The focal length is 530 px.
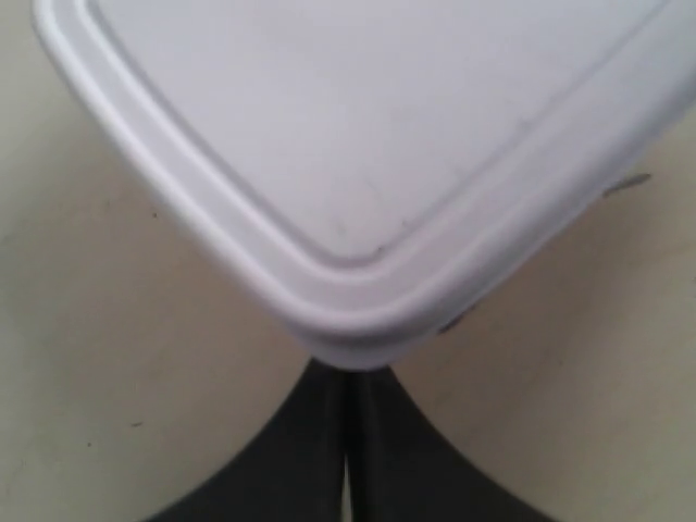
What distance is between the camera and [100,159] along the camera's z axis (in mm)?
191

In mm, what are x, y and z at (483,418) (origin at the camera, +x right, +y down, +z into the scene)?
(38, 50, 149)

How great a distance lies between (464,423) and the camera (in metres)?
0.149

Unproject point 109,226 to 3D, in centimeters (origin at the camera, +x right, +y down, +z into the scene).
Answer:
(-8.1, -0.3, 18.5)

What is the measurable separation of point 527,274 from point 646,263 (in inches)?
1.23

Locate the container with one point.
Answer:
(359, 162)

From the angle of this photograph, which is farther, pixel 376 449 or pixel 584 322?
pixel 584 322

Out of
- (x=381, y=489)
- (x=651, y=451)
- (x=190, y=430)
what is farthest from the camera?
(x=190, y=430)

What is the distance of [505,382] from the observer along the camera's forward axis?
15.0 centimetres

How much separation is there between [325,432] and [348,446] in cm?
2.4

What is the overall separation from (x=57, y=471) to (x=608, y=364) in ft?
0.549

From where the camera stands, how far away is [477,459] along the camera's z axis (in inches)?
5.78

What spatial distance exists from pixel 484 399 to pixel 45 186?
0.542 ft

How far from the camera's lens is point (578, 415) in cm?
14.4

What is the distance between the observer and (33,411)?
0.175m

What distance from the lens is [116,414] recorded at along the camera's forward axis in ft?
0.556

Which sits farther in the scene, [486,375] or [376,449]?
[486,375]

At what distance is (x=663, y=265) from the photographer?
14.8 cm
